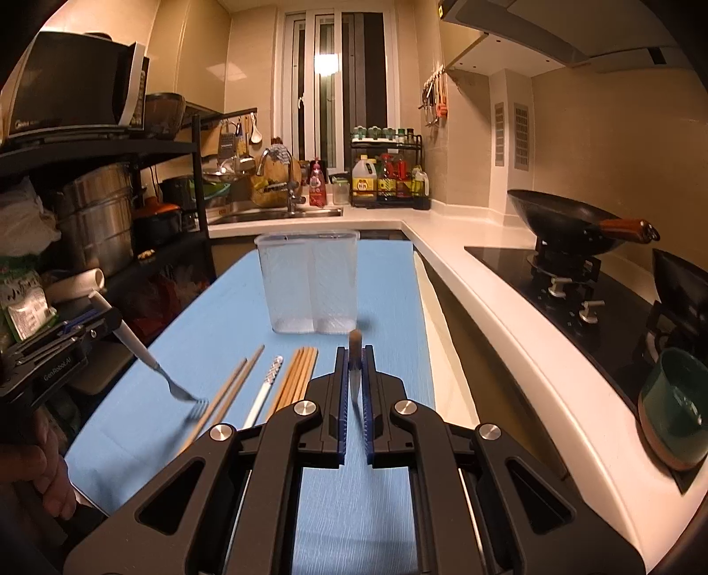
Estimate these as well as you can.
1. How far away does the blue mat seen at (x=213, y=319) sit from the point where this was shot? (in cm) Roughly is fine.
47cm
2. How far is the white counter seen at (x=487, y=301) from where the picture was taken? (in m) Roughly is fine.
0.40m
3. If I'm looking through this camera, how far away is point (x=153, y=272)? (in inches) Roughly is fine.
26in
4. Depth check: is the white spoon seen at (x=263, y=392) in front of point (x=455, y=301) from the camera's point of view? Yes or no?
yes
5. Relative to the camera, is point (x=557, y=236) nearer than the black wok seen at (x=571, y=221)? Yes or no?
no
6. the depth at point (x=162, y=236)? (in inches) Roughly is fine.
31in
